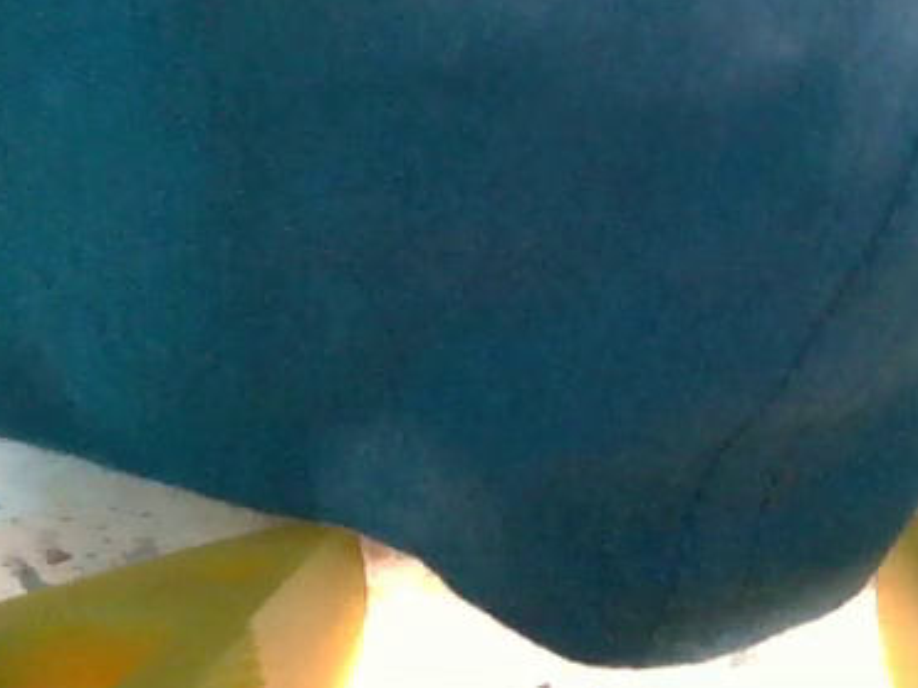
How far away is the blue cloth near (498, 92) from the hand's fingertips in inches?

1.9 inches.

